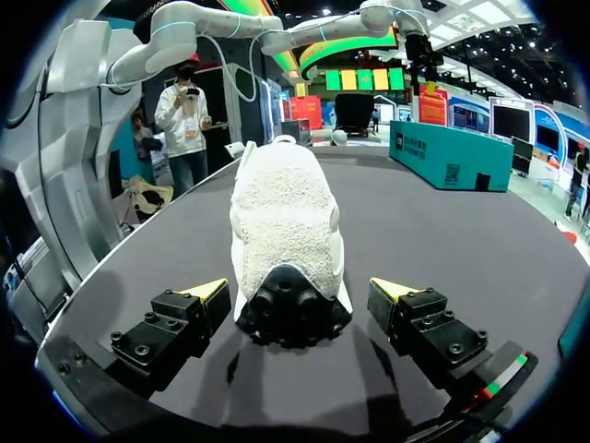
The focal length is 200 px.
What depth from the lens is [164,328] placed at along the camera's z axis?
0.05 m

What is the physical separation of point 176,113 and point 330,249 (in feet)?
5.12

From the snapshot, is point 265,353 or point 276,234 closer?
point 276,234

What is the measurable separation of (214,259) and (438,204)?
372 millimetres

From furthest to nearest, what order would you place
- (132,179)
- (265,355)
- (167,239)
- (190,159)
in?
(132,179), (190,159), (167,239), (265,355)

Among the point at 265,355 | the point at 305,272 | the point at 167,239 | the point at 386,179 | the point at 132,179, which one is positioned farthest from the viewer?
the point at 132,179

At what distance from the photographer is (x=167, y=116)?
107.0cm

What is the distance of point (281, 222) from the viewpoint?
0.09 m

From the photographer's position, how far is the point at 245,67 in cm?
394.0

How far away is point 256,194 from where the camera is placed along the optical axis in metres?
0.09

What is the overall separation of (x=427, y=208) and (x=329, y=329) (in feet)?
0.90

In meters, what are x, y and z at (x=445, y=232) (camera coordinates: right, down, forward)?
(0.205, 0.027, 0.217)

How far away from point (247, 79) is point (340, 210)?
534.7 cm

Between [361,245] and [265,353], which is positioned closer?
[265,353]

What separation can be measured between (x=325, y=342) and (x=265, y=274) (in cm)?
7.9

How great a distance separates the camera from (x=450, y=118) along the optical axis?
15.526 feet

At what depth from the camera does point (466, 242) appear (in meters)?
0.19

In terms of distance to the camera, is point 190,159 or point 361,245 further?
point 190,159

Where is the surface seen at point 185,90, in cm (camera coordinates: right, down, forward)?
(-84.6, -90.5, 106.5)

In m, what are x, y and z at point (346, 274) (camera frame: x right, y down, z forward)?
(0.045, 0.060, 0.180)

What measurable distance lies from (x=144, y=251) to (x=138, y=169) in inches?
95.24

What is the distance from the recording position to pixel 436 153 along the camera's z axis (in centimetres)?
34.3

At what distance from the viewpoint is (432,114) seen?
16.017ft
